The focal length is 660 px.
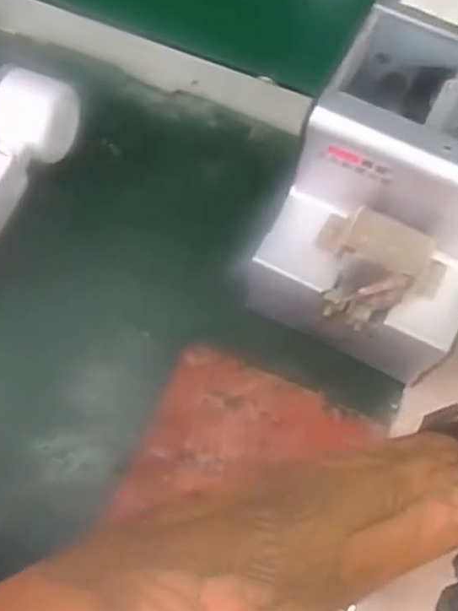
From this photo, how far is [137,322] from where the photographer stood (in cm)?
47.8

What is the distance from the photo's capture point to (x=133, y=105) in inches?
19.90

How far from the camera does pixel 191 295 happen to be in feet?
1.59

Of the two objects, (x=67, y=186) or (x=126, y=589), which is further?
(x=67, y=186)

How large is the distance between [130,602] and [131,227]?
0.988ft

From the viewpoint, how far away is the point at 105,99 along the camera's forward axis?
0.50m

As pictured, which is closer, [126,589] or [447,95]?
[126,589]

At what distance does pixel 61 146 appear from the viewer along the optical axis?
474 millimetres

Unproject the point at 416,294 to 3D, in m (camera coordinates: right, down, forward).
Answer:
(0.104, -0.006, 0.377)

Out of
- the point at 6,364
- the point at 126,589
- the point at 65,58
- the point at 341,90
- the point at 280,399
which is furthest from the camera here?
the point at 65,58

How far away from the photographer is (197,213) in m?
0.49

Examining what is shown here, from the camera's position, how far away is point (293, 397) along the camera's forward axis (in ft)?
1.29

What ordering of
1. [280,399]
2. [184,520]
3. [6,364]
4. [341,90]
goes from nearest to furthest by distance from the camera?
[184,520]
[341,90]
[280,399]
[6,364]

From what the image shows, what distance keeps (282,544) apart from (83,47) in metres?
0.41

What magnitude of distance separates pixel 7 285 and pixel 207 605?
285 millimetres

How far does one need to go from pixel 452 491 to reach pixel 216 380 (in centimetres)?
14.9

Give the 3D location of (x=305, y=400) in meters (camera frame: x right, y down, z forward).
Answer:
(0.045, 0.056, 0.392)

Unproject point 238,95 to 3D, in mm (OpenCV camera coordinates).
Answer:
(6, -162, 516)

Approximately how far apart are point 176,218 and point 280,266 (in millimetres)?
133

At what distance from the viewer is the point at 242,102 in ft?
1.69

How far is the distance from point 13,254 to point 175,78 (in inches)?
7.47

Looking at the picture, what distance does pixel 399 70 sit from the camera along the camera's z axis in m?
0.40

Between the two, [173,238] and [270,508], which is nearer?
[270,508]
